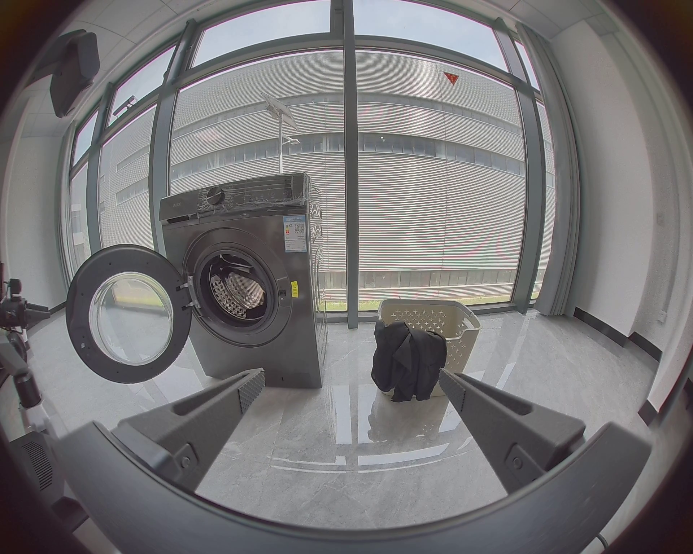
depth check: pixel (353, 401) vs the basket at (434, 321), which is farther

The basket at (434, 321)

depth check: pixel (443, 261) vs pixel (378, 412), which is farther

Pixel (443, 261)

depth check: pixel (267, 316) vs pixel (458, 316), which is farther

Pixel (458, 316)

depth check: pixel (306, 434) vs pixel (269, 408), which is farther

Pixel (269, 408)

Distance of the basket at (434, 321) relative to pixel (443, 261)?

Roughly 61.8 cm

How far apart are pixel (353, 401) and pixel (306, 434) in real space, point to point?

Roughly 22.6 cm

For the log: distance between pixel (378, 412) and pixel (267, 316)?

Roughly 55.3 cm

